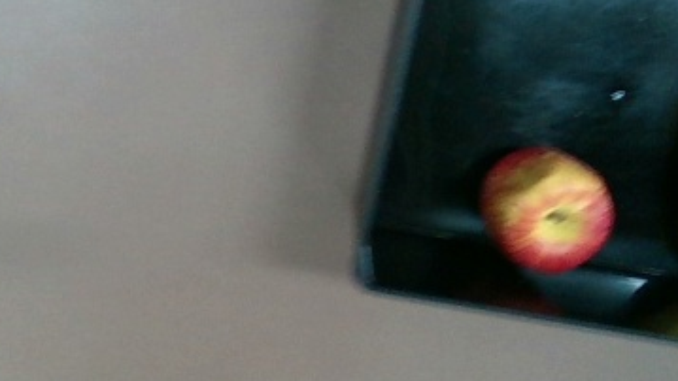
- Given a maximum jaw aperture of 12 centimetres, is the apple narrow enough to be grasped between the jaws?
- yes
- The box at 412,104 stays put; if you carried the apple there, would you move it right or left across the image?
- left
- Assuming the box at 412,104 stays put, should the apple be carried down or up in the picture to reach it?
- up
